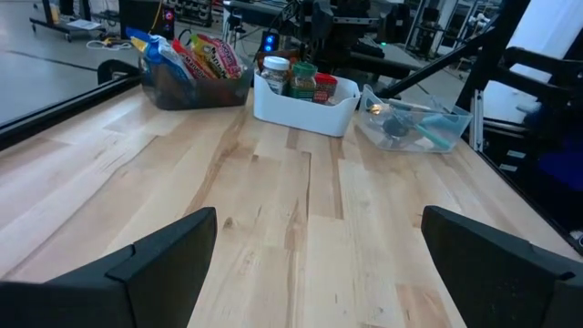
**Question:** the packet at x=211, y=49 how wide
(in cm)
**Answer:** Close to 4.8 cm.

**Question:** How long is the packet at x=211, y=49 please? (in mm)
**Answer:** About 105 mm.

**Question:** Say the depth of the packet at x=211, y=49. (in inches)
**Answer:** Approximately 21.0 in.

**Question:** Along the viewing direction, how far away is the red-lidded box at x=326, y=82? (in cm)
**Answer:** It's about 57.6 cm away.

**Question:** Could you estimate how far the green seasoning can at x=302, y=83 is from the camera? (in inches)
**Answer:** Estimated at 20.5 in.

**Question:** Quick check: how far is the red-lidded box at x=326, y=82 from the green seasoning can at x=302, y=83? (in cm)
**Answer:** Close to 7.4 cm.

